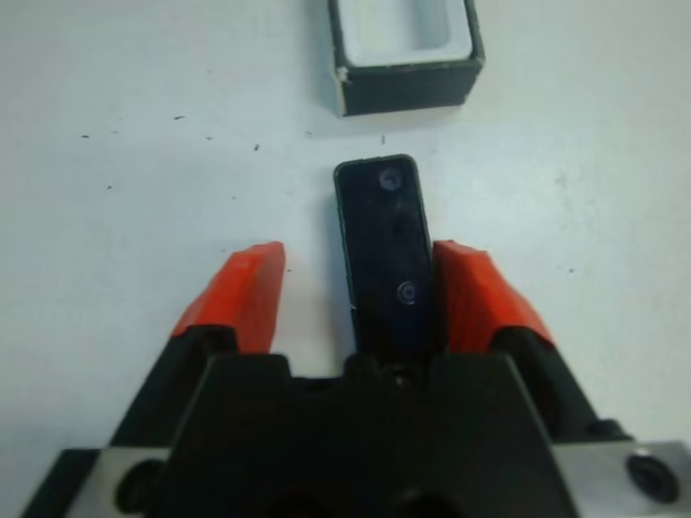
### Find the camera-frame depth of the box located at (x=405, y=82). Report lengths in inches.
4.1 in

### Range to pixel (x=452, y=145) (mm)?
121 mm

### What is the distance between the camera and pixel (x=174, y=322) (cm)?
11.2 cm

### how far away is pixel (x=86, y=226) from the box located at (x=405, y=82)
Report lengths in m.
0.121 m

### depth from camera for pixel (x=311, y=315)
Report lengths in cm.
11.3 cm

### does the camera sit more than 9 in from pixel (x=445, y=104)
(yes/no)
no

